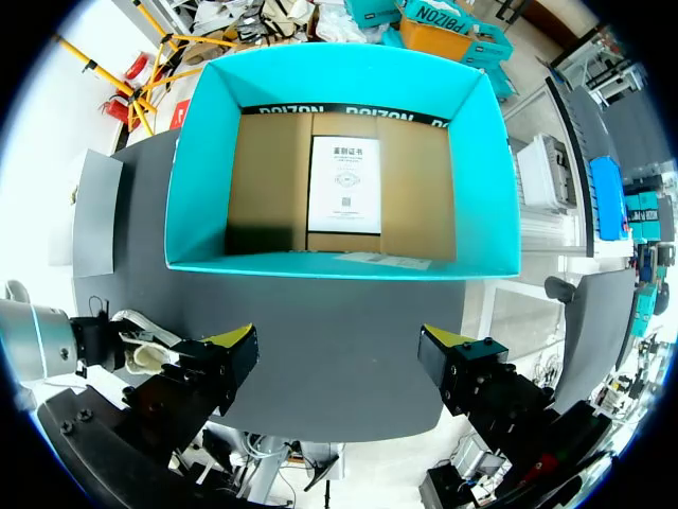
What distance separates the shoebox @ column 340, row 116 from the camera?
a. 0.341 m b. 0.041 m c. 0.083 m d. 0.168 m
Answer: a
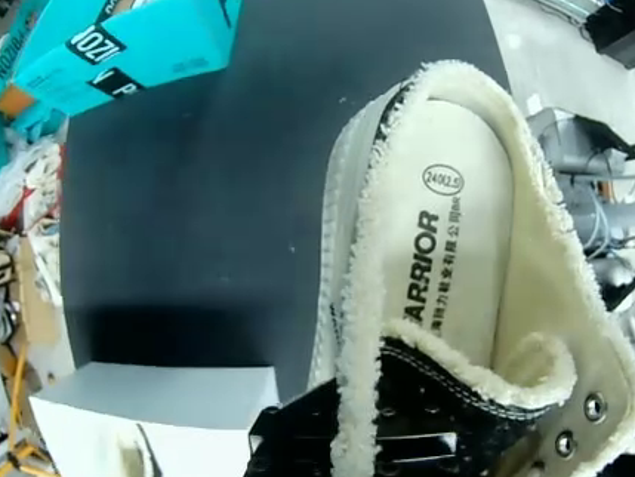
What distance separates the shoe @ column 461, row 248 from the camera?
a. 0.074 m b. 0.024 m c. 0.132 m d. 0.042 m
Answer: c
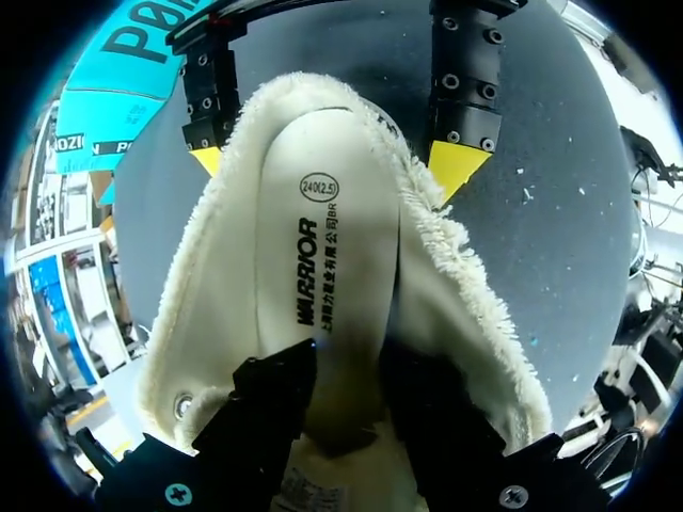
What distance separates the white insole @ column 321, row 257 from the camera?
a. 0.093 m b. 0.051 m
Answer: a
